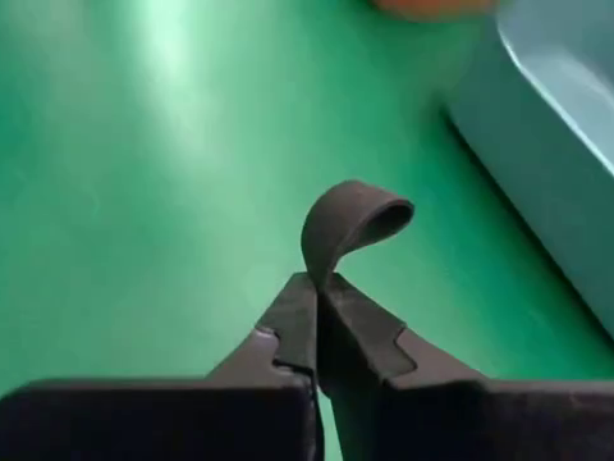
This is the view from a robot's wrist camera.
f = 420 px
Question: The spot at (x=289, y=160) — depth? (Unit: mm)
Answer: Estimated at 268 mm.

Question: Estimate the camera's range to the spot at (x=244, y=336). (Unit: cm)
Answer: The spot at (x=244, y=336) sits about 21.3 cm away.

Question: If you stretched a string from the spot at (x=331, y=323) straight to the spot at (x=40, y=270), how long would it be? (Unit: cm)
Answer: My estimate is 18.7 cm.

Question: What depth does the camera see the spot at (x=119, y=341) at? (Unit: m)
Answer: It's 0.199 m away.

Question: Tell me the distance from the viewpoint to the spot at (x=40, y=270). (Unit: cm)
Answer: Depth: 20.6 cm.

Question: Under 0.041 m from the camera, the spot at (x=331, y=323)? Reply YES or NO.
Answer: NO

